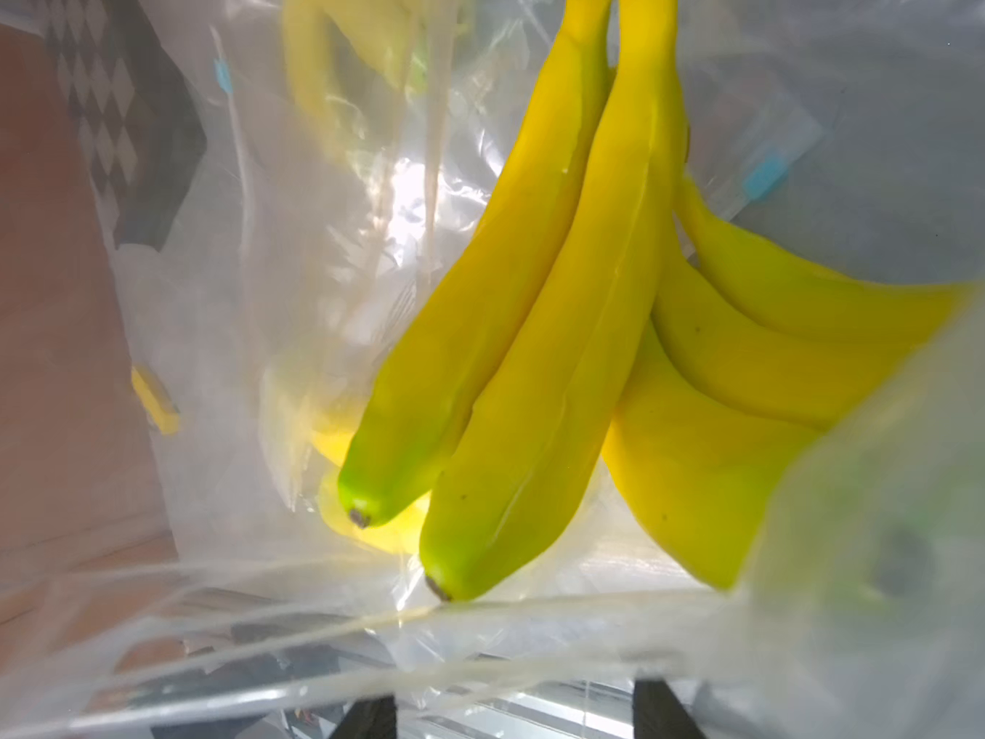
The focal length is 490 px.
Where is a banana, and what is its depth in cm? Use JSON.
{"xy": [511, 488], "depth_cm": 10.7}
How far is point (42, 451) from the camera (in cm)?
60.0
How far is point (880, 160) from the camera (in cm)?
17.1
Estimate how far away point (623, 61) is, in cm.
13.2
